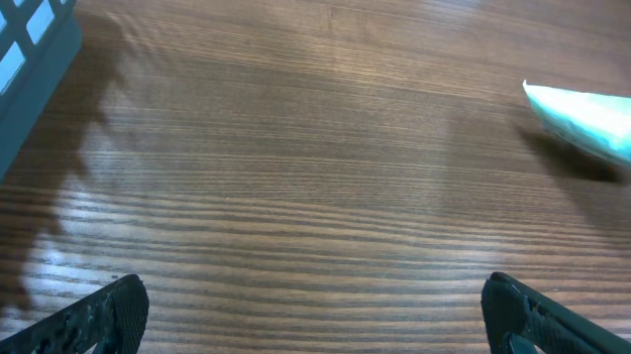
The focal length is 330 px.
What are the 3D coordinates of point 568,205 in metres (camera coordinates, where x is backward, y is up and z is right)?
(-0.268, -0.024, 0.211)

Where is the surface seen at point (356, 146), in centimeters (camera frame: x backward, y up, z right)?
(-25.0, 2.3, 3.2)

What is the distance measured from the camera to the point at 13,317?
155 mm

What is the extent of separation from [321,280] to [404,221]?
73mm

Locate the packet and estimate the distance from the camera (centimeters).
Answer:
(591,121), 24.2 centimeters

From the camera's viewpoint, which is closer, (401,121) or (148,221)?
(148,221)

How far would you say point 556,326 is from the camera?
2.64 inches

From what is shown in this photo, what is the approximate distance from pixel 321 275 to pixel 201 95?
0.156 metres

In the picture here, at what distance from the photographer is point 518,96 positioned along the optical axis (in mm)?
327

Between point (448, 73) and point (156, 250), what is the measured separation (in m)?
0.296

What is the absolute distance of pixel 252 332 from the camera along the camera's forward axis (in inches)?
6.83

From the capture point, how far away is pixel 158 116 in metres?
0.226

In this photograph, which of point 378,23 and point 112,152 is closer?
point 112,152

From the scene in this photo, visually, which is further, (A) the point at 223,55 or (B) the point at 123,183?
(A) the point at 223,55

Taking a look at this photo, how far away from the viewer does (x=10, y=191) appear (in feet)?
0.597

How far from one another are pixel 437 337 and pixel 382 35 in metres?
0.272

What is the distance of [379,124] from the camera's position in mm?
267

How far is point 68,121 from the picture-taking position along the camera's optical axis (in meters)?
0.210
